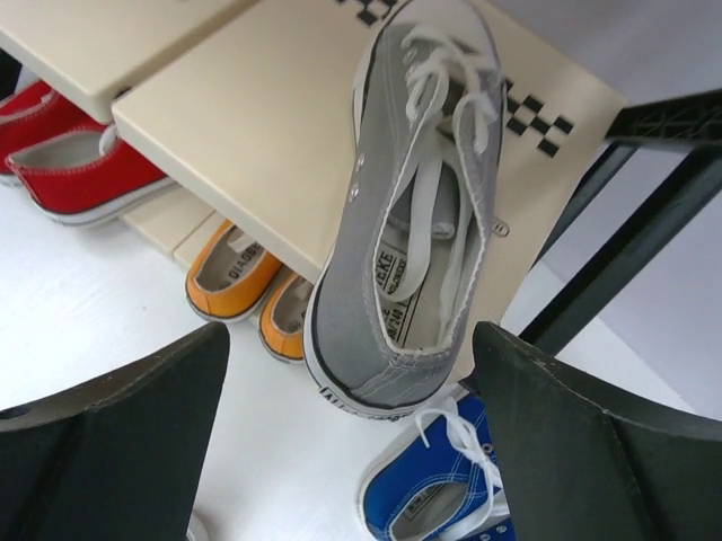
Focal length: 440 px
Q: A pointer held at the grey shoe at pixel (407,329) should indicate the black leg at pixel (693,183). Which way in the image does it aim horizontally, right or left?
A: right
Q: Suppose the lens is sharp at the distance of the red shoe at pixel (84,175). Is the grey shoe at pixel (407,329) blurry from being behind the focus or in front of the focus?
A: in front of the focus
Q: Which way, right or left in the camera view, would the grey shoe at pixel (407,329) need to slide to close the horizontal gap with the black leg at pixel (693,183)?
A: right
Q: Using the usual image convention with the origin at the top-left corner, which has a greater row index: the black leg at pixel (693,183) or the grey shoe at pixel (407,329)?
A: the grey shoe
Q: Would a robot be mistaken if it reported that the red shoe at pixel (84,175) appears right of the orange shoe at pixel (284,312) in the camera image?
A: yes
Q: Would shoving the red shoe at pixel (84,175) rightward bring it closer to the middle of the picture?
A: yes
